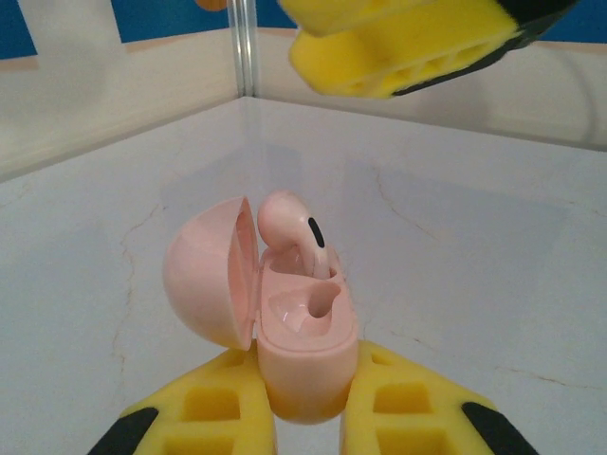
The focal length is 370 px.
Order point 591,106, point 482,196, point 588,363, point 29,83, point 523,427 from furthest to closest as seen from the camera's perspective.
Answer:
1. point 591,106
2. point 29,83
3. point 482,196
4. point 588,363
5. point 523,427

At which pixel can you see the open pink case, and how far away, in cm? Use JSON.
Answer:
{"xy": [302, 333], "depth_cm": 7.7}

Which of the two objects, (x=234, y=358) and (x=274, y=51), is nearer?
(x=234, y=358)

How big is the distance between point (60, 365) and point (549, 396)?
0.961 feet

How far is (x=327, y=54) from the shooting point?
10.4 cm

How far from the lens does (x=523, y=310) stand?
264 millimetres

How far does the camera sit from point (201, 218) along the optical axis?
80 mm

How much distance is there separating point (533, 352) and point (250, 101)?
2.150 feet

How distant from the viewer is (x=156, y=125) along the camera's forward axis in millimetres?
659

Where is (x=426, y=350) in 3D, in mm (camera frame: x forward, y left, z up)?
(237, -78, -80)

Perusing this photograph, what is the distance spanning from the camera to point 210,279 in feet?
0.215

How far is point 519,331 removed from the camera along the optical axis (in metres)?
0.249

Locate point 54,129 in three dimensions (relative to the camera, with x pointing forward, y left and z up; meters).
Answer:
(0.517, 0.350, 0.134)

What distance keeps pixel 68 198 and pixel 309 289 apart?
427 mm

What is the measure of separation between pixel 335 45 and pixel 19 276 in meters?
0.327

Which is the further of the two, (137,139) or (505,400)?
(137,139)

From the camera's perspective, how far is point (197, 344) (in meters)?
0.243

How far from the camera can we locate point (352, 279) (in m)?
0.296
